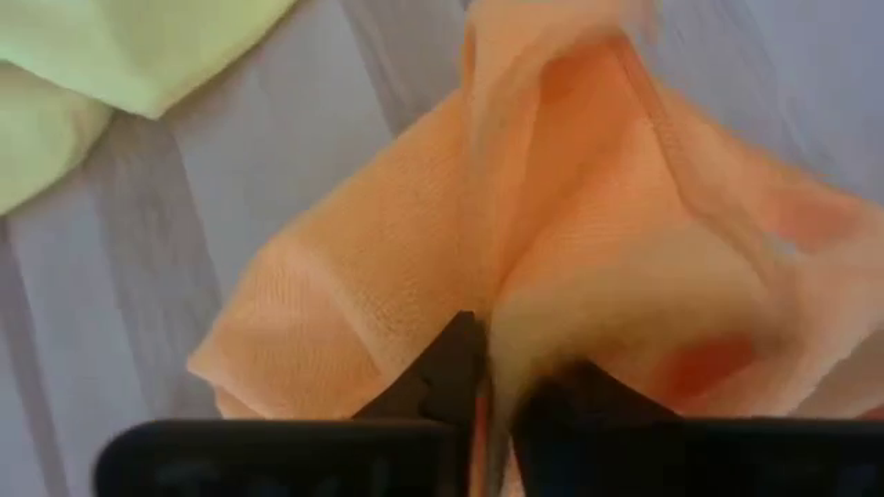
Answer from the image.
Should the cloth at column 97, row 54 go left or right if it is to be horizontally centred in this photo?
right
When the orange towel at column 560, row 170 is moved to the cloth at column 97, row 54, is the motion up or down in the image?
up
In this view, is the orange towel at column 560, row 170 located to the left of the fingertips? True or false?
false
With a forward move of 42 millimetres, do the fingertips end up short of where they'd be level with the cloth at column 97, row 54? True or false?
true
